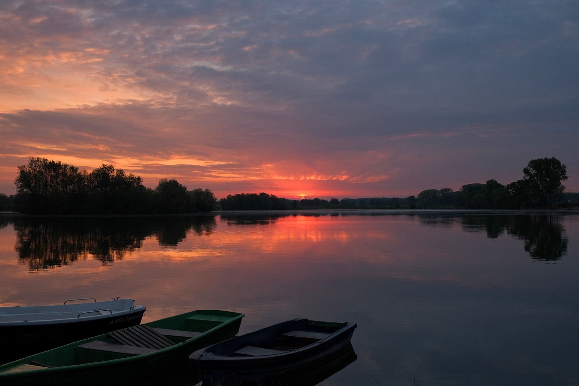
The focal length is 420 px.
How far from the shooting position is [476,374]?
31.9 feet

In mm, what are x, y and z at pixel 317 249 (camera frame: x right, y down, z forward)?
(2250, 4514, 33812)

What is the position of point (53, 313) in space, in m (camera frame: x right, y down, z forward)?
(-6.57, 3.36, 11.73)

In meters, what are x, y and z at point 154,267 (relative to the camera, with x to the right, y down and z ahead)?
(-7.99, 4.38, 24.89)

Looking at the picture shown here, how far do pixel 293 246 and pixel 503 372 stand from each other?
26.7 meters

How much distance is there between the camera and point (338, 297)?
17.1 m

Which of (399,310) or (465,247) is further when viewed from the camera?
(465,247)

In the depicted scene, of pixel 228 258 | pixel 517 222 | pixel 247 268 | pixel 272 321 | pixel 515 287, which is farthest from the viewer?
pixel 517 222

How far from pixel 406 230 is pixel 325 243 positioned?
1916 centimetres

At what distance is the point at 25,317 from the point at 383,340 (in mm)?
9884

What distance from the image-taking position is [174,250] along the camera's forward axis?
33719 mm

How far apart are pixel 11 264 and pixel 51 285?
895cm

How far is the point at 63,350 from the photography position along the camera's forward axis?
9039 mm

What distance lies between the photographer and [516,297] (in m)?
16.9

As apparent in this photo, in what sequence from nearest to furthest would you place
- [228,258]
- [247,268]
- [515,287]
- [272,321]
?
1. [272,321]
2. [515,287]
3. [247,268]
4. [228,258]

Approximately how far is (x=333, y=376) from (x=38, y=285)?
16034mm

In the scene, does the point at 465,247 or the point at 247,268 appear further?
the point at 465,247

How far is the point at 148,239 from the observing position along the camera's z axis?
43.1 meters

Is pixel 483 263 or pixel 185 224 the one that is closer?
pixel 483 263

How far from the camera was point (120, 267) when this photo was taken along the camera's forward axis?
81.9 ft

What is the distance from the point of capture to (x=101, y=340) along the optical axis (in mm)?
9938

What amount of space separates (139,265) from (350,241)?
20579 mm

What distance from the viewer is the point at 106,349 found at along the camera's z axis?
9.25 metres
